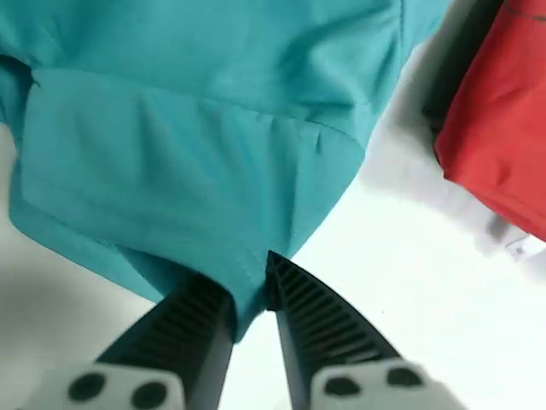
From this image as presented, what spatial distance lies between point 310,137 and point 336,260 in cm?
7.3

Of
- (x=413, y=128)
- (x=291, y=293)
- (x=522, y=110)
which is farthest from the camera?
(x=413, y=128)

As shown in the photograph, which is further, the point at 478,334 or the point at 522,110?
the point at 478,334

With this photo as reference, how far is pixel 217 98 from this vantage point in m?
0.189

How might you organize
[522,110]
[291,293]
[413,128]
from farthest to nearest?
[413,128] → [522,110] → [291,293]

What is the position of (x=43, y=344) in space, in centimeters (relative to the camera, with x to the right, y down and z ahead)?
(-12.5, 7.3, 20.3)

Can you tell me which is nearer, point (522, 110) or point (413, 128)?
point (522, 110)

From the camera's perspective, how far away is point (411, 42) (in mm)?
196

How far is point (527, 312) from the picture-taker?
0.787 ft

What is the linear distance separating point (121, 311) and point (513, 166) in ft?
0.682

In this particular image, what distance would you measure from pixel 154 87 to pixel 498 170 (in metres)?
0.165

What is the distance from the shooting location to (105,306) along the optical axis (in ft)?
0.672

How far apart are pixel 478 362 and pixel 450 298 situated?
1.88 inches

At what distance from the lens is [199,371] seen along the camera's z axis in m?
0.081

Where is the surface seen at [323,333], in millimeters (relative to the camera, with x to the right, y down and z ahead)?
(10, 30, 91)

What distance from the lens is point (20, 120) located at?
18.2 cm

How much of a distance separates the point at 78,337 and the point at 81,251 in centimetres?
5.0

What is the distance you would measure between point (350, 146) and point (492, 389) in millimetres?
185

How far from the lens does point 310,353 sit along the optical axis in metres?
0.085

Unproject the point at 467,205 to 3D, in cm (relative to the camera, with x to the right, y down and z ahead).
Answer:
(10.8, 0.0, 22.4)

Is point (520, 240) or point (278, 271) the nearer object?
point (278, 271)

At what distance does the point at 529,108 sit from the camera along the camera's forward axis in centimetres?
17.5

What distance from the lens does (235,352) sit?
0.218m
